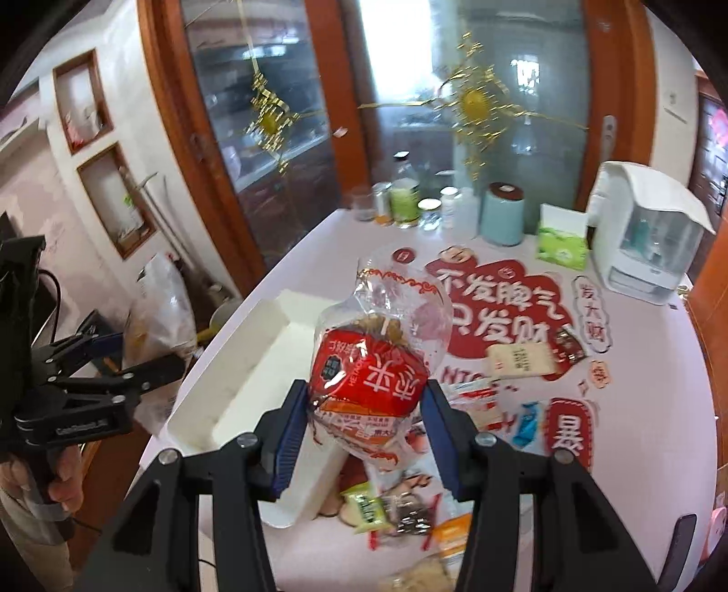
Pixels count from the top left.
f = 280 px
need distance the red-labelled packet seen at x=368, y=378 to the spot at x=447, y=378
roughly 33.5 centimeters
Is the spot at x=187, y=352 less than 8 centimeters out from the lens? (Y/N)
N
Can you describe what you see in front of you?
My gripper is in front of a clear bag with a red label, above a pale table printed with red Chinese characters. A white tray and a scatter of small snack packets are on the table, with bottles and jars towards the back. Behind it are wood-framed glass doors, and a person's hand holds a black device on the left.
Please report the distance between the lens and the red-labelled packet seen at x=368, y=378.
That's 10.4 centimeters.
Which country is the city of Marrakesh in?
Marrakesh is in Morocco.
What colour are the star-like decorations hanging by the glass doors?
The hanging decorations are gold.
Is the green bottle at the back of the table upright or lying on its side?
The green bottle is standing upright.
